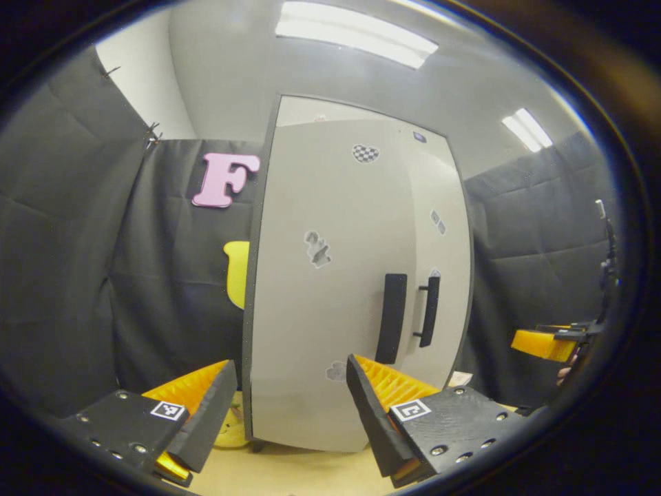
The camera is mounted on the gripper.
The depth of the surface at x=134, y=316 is 23.9 inches.
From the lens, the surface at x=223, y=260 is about 33.3 inches away.
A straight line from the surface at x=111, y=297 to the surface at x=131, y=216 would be 17.3 inches long.
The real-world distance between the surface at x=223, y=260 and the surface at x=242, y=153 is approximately 26.2 inches.
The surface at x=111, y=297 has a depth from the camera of 22.0 inches.
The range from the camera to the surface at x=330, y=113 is 18.4 inches.
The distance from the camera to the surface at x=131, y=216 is 27.0 inches.
